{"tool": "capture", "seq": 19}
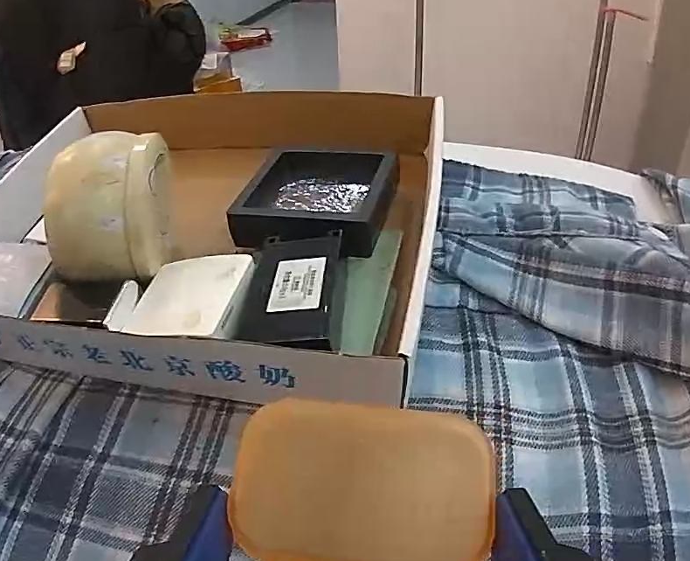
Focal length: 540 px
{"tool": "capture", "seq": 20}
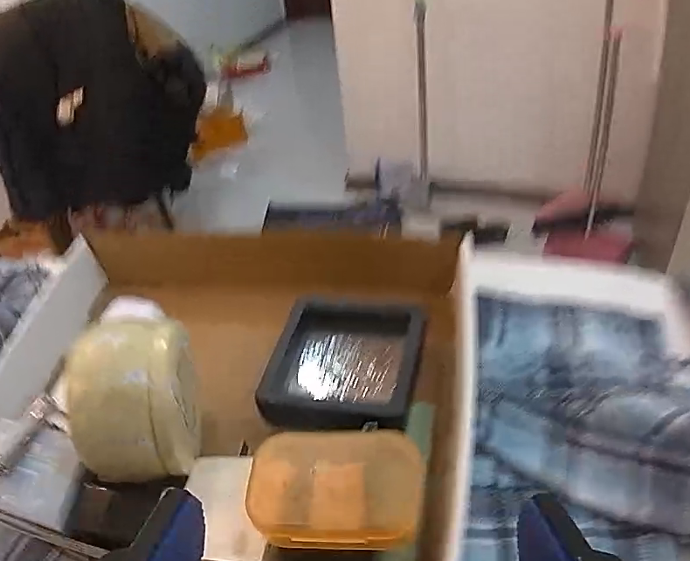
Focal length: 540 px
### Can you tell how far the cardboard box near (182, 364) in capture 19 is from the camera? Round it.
18 centimetres.

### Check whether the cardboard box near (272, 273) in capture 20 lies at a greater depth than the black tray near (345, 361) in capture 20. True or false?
True.

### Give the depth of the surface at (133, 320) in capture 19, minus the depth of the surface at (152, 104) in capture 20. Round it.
-109 centimetres.

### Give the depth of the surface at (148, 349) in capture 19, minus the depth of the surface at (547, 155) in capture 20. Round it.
-134 centimetres.

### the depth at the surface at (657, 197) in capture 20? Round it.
127 centimetres.

